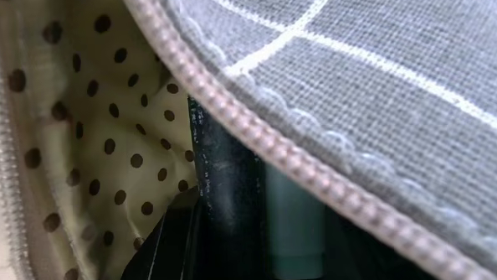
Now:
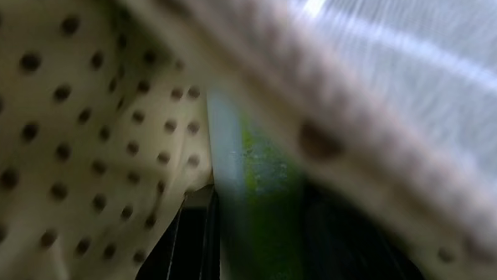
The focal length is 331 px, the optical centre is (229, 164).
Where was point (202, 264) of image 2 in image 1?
on the gripper
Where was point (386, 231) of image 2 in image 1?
on the gripper
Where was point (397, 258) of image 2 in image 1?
on the gripper
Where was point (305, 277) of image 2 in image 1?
on the gripper
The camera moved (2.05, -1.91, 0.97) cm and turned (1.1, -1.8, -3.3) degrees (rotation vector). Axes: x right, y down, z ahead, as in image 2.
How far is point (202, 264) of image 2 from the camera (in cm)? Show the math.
Same point in image 1: it moves with the camera, so can't triangulate
Depth ~ 6.4 cm
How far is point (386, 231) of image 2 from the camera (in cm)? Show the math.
Same point in image 1: it moves with the camera, so can't triangulate
Depth ~ 7.3 cm
